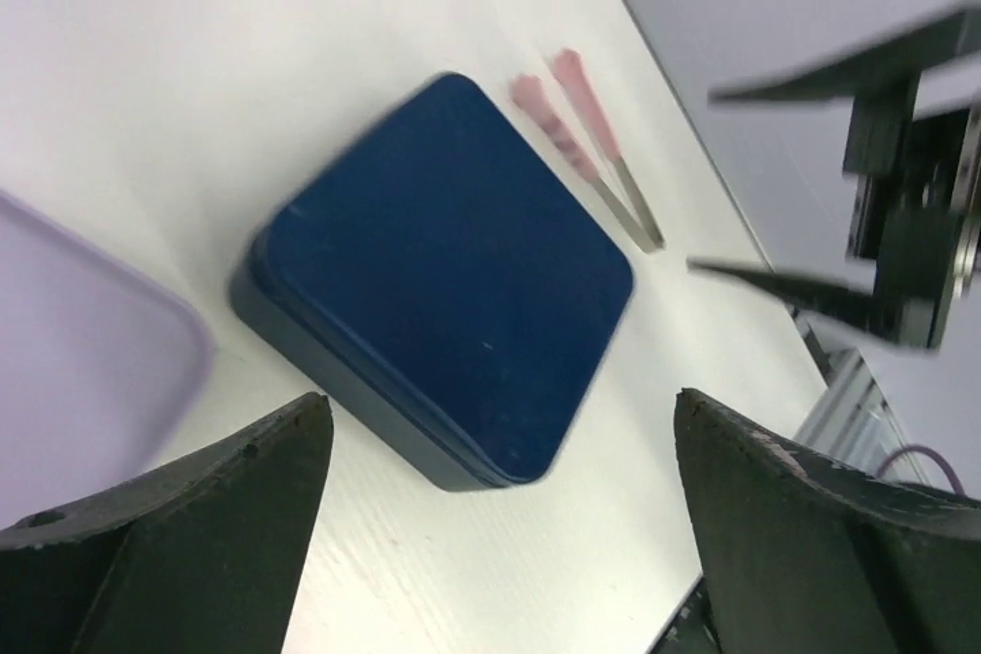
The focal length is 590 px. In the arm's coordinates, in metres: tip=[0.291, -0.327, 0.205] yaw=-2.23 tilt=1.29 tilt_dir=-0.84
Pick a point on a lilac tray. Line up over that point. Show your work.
Lilac tray: at (68, 350)
Going straight down, the gripper lands at: (301, 475)
Error right in the image ≈ -0.108 m
Error up in the image ≈ 0.048 m
Image right, in the arm's axes = (cos(yaw), sin(yaw)) = (cos(-2.23), sin(-2.23)) = (-0.612, -0.790)
Image up, in the arm's axes = (-sin(yaw), cos(yaw)) = (0.790, -0.612)
Move = error right * image right + error up * image up = -0.108 * (-0.612, -0.790) + 0.048 * (0.790, -0.612) = (0.104, 0.056) m
Goal = tip + move = (0.291, -0.327) + (0.104, 0.056) = (0.395, -0.271) m
Length of the move = sqrt(0.104^2 + 0.056^2) = 0.118 m
Lined up to begin with (within 0.02 m)? 0.118 >= 0.02, so no
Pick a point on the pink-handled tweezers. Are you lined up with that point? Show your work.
Pink-handled tweezers: at (530, 98)
Going straight down, the gripper lands at: (301, 475)
Error right in the image ≈ 0.133 m
Error up in the image ≈ 0.288 m
Image right, in the arm's axes = (cos(yaw), sin(yaw)) = (cos(-2.23), sin(-2.23)) = (-0.612, -0.790)
Image up, in the arm's axes = (-sin(yaw), cos(yaw)) = (0.790, -0.612)
Move = error right * image right + error up * image up = 0.133 * (-0.612, -0.790) + 0.288 * (0.790, -0.612) = (0.146, -0.281) m
Goal = tip + move = (0.291, -0.327) + (0.146, -0.281) = (0.437, -0.608) m
Length of the move = sqrt(0.146^2 + (-0.281)^2) = 0.317 m
Lined up (within 0.02 m)? 0.317 >= 0.02, so no
